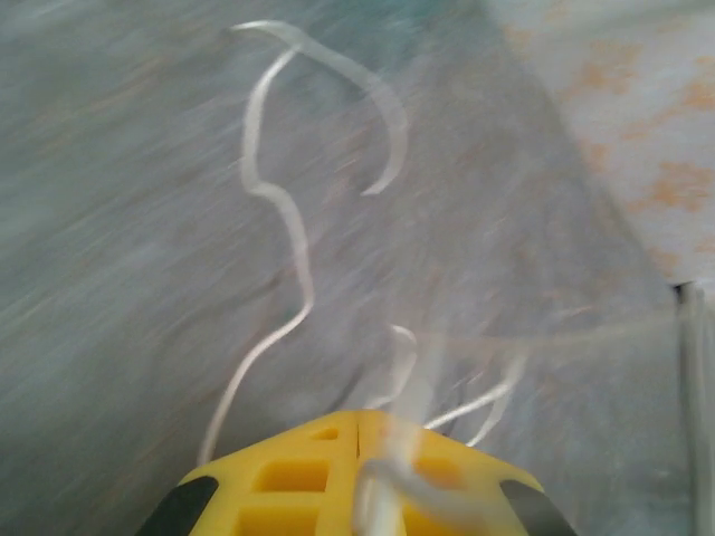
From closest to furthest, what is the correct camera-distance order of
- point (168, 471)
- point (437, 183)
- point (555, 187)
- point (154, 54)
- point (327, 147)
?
point (168, 471), point (154, 54), point (327, 147), point (437, 183), point (555, 187)

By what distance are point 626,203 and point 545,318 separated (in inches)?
12.87

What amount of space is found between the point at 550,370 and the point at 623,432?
6.8cm

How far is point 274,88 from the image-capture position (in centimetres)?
15.5

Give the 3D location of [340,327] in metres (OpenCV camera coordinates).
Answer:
(-0.004, 0.018, 0.133)

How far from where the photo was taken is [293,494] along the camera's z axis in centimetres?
6.0

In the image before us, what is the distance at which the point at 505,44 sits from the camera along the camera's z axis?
0.36 metres

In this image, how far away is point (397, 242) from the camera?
16.6 cm

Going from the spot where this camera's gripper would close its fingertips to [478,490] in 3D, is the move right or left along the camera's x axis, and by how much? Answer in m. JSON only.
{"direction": "right", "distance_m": 0.017}

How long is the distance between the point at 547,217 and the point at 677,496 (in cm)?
17.0

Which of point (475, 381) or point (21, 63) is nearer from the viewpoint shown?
point (21, 63)

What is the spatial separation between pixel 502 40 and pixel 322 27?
0.741 feet

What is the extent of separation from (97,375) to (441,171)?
6.57 inches

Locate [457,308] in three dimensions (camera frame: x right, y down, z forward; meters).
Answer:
(0.042, 0.016, 0.175)

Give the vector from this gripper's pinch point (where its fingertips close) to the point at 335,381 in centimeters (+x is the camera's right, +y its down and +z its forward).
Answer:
(-0.6, -0.3, 3.1)

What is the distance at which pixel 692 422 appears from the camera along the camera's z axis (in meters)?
0.30

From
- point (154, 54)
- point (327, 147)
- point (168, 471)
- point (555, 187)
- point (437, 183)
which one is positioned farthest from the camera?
point (555, 187)

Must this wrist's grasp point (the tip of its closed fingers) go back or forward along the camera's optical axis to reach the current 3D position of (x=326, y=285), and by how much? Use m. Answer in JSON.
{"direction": "forward", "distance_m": 0.042}

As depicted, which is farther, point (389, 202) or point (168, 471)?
point (389, 202)

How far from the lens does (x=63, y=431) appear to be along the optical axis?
8.1cm

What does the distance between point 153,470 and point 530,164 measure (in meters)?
0.28

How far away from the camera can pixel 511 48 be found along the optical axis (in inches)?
14.21

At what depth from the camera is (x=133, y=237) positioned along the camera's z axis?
103 mm

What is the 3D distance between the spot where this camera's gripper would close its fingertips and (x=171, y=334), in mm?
47

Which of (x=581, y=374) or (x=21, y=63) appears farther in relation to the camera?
(x=581, y=374)

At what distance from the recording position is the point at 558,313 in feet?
0.76

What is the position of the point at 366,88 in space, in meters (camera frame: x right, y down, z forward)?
(0.007, -0.080, 0.194)
